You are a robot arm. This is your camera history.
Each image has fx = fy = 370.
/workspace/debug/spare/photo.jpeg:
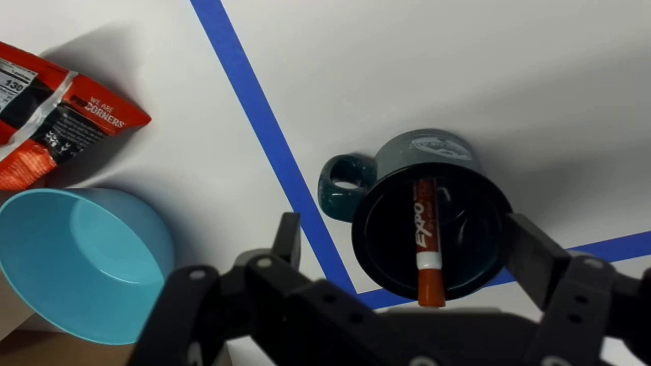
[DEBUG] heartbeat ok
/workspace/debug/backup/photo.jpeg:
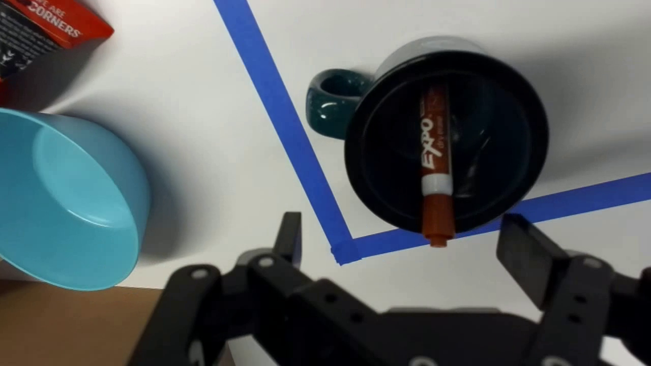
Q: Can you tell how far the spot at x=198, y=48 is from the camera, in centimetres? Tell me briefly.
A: 28.6 cm from the camera.
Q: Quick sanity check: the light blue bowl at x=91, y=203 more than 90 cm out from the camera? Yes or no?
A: No
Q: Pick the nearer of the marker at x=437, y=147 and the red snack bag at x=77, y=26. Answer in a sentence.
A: The marker is nearer.
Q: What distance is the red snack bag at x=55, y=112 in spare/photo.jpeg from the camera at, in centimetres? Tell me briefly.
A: Depth: 29.3 cm.
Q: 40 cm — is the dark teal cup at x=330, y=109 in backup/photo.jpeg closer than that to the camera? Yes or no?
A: Yes
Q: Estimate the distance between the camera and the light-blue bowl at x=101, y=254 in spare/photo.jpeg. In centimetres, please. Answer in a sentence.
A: I'd estimate 42.2 cm.
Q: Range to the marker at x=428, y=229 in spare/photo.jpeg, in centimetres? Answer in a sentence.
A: I'd estimate 26.1 cm.
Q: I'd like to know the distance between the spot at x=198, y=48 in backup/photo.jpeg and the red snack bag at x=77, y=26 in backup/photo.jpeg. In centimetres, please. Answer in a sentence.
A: The distance is about 8.6 cm.
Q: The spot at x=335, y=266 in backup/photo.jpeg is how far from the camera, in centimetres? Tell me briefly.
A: 37.3 cm.
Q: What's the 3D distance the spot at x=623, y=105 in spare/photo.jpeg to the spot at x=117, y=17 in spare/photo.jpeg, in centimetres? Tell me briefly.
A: Around 39.8 cm, point to point.
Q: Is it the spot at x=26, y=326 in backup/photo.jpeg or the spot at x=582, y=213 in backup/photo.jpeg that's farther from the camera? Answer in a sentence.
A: The spot at x=26, y=326 in backup/photo.jpeg is more distant.
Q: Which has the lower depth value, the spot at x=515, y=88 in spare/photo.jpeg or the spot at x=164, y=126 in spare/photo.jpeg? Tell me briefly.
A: Going with the spot at x=515, y=88 in spare/photo.jpeg.
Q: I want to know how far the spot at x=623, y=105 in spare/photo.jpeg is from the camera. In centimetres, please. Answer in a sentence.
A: The depth is 27.3 cm.
